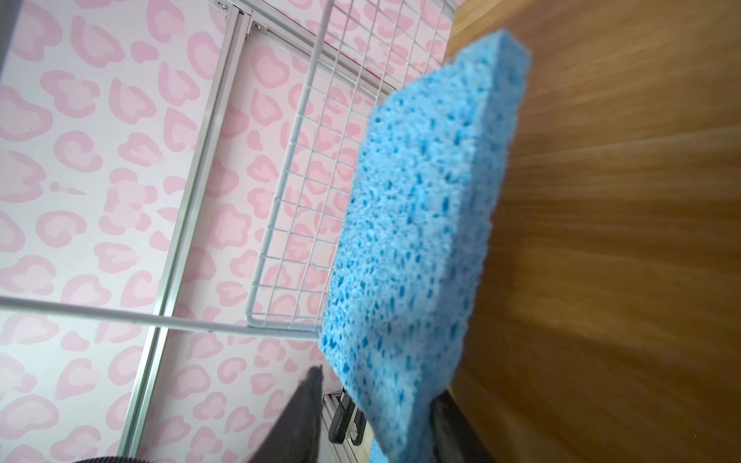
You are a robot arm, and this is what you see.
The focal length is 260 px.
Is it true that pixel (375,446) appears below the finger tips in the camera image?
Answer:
yes
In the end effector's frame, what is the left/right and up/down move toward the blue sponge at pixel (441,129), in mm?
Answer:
right 23 mm, up 78 mm
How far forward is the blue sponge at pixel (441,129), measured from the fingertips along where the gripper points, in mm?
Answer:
about 25 mm
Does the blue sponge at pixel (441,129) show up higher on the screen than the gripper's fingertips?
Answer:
yes
